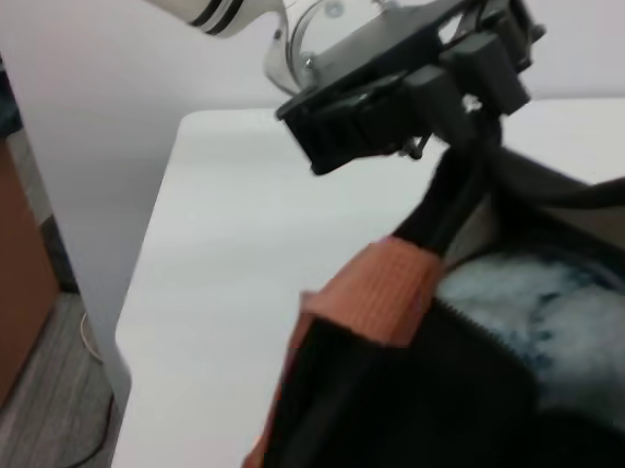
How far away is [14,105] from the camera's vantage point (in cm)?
124.7

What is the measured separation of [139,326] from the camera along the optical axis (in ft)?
1.741

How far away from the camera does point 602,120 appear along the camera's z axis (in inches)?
30.69

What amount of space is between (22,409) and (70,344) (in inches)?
7.78

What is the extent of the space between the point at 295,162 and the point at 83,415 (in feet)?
3.277

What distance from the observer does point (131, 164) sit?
0.886 m

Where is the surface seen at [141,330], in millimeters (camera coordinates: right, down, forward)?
(-135, 76, 528)

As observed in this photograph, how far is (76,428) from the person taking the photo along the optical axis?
4.720 ft

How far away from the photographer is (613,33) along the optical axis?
78.6 centimetres

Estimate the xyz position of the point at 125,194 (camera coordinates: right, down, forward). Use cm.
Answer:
(-25.7, -5.4, 91.8)

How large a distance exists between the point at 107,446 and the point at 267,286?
39.45 inches

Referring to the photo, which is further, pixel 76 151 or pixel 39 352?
pixel 39 352

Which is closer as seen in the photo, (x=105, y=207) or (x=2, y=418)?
(x=105, y=207)

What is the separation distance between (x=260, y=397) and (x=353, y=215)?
23.1 centimetres

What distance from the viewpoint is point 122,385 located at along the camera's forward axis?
123.0cm

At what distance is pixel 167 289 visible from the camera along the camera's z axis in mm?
565

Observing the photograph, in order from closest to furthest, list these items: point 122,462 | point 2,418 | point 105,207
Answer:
point 122,462
point 105,207
point 2,418
